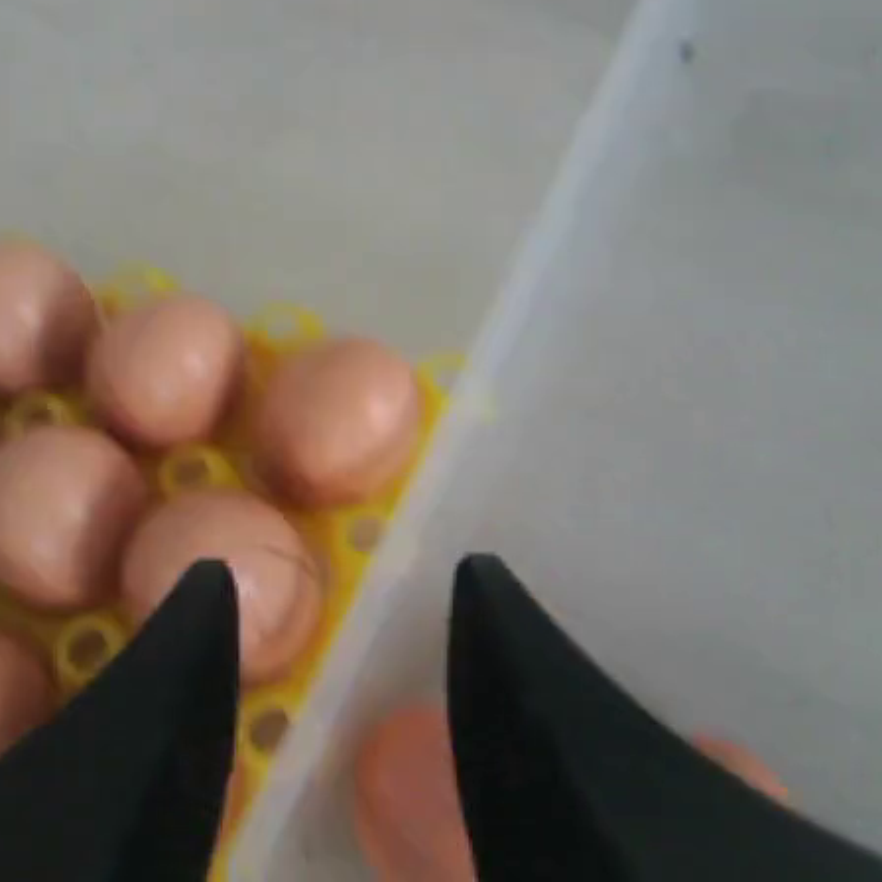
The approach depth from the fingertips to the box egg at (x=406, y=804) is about 2.3in.
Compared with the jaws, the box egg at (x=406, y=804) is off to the right.
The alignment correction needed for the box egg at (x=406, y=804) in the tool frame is 0.6in to the right and 3.3in down.
